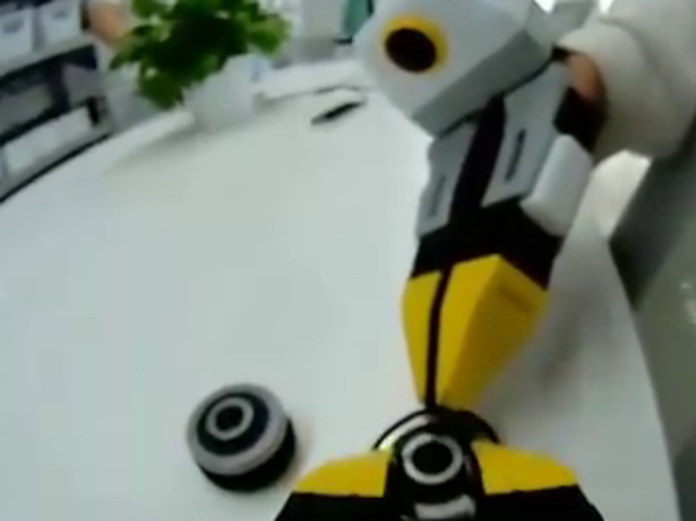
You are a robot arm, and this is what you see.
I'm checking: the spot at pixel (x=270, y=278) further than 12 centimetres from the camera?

Yes

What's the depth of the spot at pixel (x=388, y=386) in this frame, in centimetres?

17.3 centimetres

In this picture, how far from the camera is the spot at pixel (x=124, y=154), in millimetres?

776 millimetres

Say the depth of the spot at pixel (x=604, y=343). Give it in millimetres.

164 millimetres

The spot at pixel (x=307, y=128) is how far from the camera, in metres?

0.602 metres

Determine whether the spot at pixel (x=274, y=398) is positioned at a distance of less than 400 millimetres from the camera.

Yes

